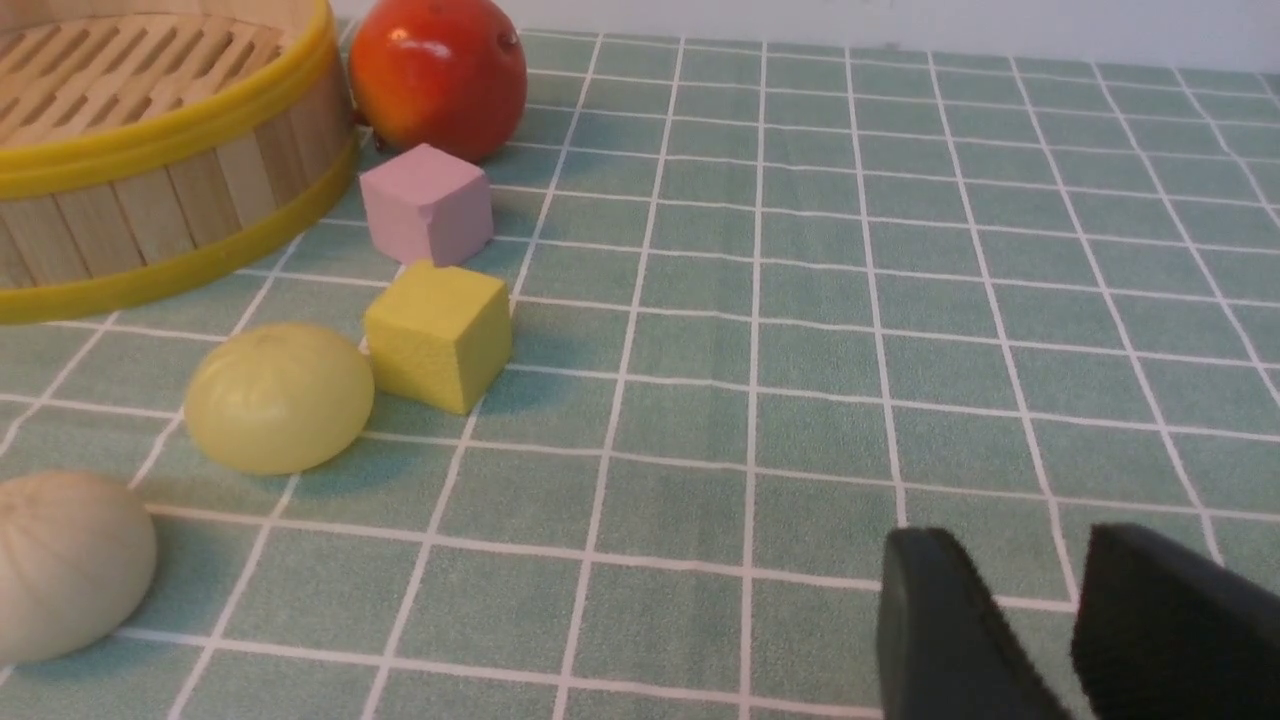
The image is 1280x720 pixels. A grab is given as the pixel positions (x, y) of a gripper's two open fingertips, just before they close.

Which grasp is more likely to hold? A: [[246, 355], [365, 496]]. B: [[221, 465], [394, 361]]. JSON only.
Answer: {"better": "A", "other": "blocked"}

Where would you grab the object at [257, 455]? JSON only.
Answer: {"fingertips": [[164, 435], [409, 428]]}

